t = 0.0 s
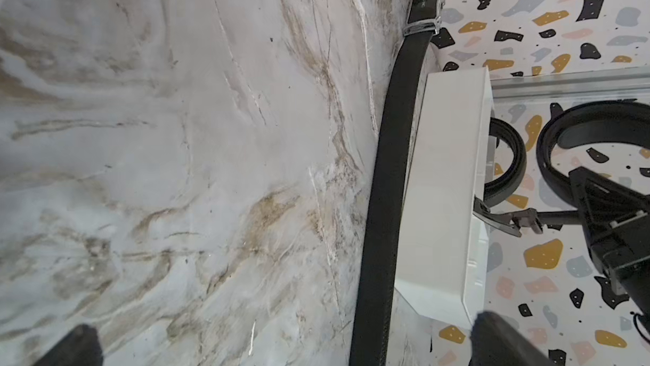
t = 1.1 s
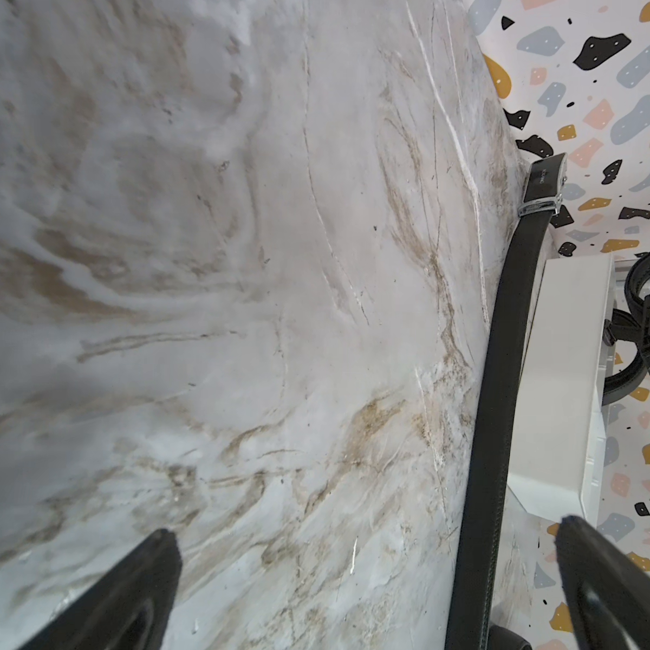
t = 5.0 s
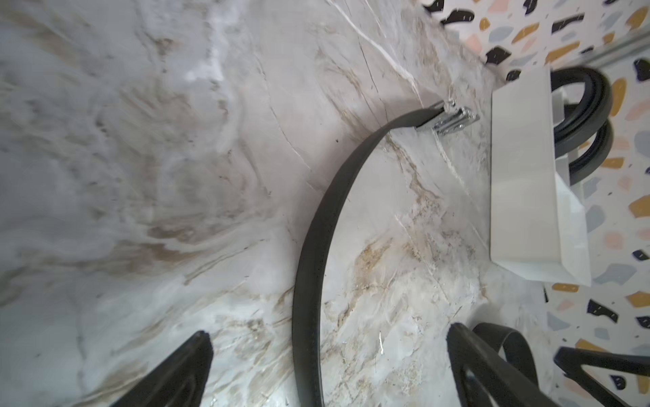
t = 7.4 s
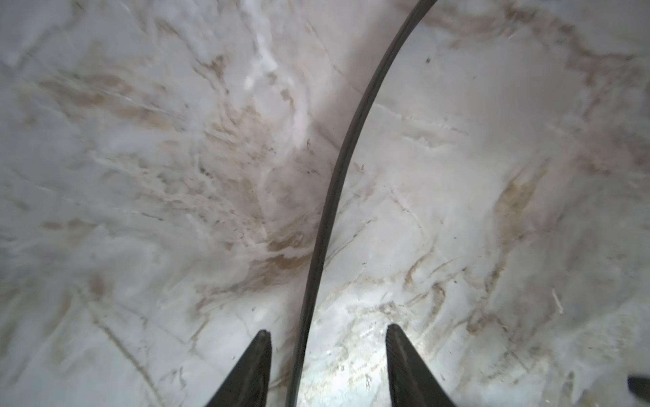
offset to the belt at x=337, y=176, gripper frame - 0.010m right; 0.044m up; 0.070m forward
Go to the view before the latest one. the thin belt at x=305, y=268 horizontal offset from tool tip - 0.011m left
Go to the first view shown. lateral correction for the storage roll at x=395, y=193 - 0.125m right
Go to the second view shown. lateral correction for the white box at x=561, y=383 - Right
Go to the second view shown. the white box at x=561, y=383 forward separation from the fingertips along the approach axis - 0.286m
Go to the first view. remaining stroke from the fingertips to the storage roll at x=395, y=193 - 0.239m
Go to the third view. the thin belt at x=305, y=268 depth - 0.164m
